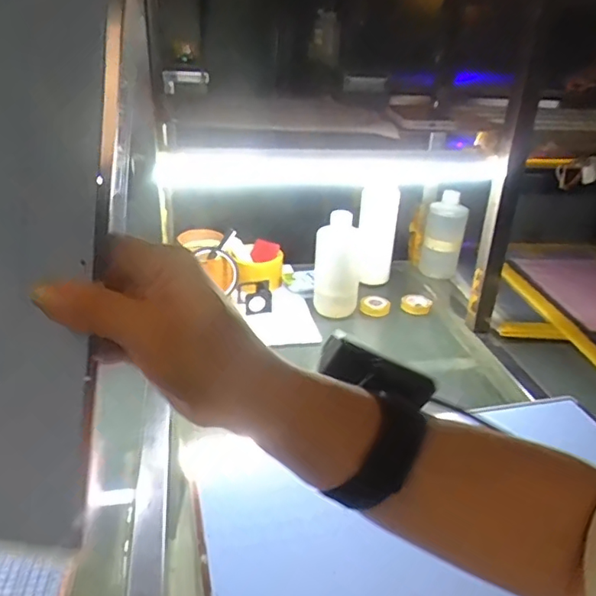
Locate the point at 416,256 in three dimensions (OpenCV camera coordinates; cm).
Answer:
(25.5, -9.0, 120.5)

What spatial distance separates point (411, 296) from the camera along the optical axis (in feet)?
3.39

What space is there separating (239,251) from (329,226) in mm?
182

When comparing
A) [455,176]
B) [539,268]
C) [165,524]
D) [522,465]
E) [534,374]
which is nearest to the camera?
[522,465]

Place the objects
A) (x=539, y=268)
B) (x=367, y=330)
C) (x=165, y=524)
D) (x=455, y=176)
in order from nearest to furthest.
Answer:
(x=165, y=524) → (x=367, y=330) → (x=455, y=176) → (x=539, y=268)

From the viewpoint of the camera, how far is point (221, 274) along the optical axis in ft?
3.01

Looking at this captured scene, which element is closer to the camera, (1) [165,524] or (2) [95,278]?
(2) [95,278]

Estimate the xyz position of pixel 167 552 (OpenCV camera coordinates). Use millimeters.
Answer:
(-122, 238, 521)

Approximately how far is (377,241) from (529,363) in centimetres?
34.7

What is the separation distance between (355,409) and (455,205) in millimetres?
885

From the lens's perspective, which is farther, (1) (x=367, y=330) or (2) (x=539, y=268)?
(2) (x=539, y=268)

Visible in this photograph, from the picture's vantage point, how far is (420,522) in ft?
1.02

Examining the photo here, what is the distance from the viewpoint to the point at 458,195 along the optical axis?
111.0cm

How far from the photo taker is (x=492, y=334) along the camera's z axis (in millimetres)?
935

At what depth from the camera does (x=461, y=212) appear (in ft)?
3.55

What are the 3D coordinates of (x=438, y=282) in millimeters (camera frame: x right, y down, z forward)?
(286, -32, 1136)

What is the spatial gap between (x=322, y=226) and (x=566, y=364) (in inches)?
17.47

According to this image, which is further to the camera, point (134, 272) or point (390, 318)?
point (390, 318)

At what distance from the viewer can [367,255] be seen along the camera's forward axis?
1075mm

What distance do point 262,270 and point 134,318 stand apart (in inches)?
29.80

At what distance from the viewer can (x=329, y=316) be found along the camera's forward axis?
3.199 feet

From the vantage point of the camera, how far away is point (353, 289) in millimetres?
964

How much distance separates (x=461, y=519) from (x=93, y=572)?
0.35 metres
